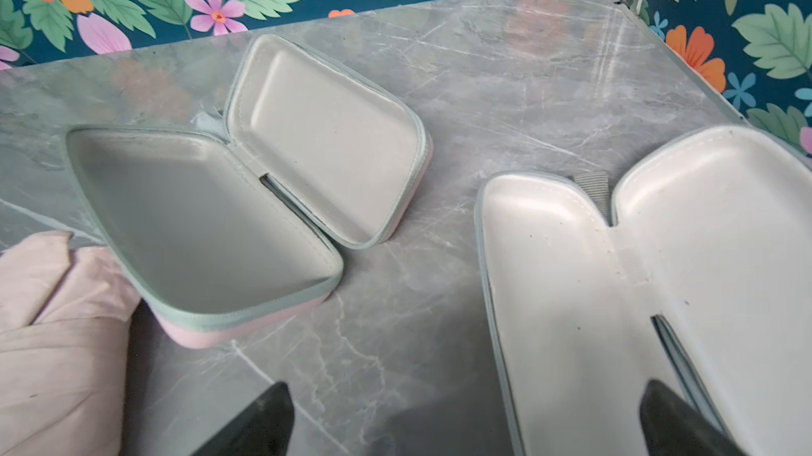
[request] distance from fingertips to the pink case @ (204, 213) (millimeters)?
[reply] 174mm
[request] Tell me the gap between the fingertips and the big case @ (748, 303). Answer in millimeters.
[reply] 138mm
